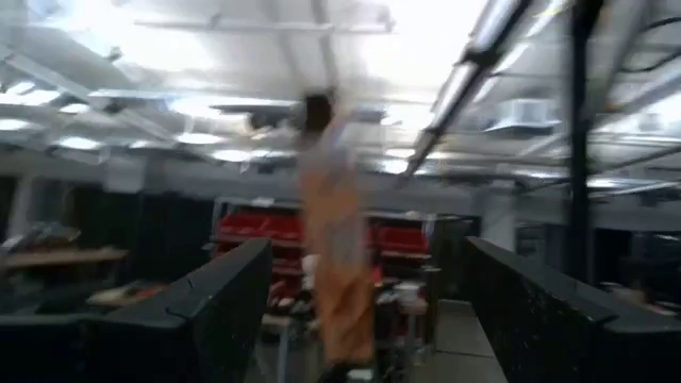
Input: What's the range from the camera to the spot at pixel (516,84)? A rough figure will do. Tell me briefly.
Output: Roughly 3.5 metres.
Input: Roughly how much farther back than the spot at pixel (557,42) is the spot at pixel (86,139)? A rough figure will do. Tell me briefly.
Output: Estimated 1.7 metres.
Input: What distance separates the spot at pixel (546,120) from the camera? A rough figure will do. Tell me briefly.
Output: Around 3.5 metres.
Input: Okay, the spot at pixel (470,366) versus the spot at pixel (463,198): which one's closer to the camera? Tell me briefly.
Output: That's the spot at pixel (470,366).
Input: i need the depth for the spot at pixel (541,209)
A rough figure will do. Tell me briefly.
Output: Somewhere near 5.3 metres.
